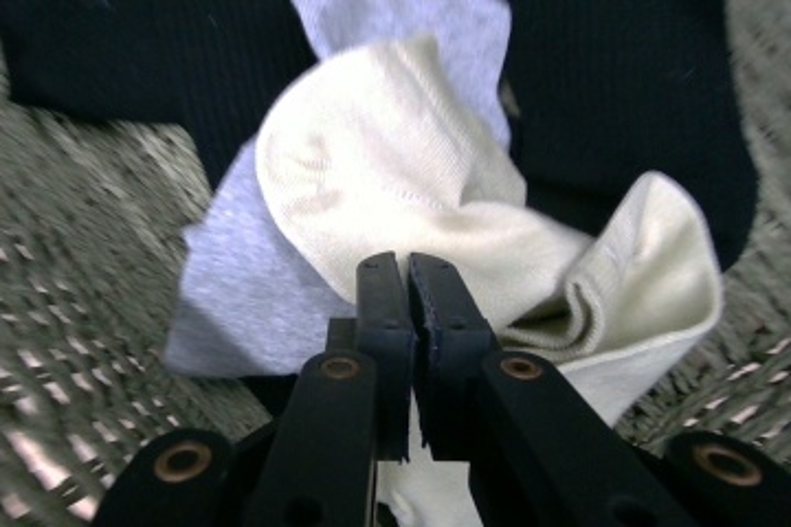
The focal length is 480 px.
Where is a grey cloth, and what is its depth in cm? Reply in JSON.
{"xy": [258, 301], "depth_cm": 14.1}
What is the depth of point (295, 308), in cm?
14.2
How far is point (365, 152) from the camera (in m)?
0.105
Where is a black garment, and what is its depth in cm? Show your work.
Location: (618, 73)
Opposite edges: (515, 133), (739, 133)
Span in the image = 739 − 515 = 224 px
Actual span ≈ 7.4 cm
Depth = focal length × actual span / span in the image = 480 × 7.4 / 224 = 15.9 cm
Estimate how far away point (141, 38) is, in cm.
15.0
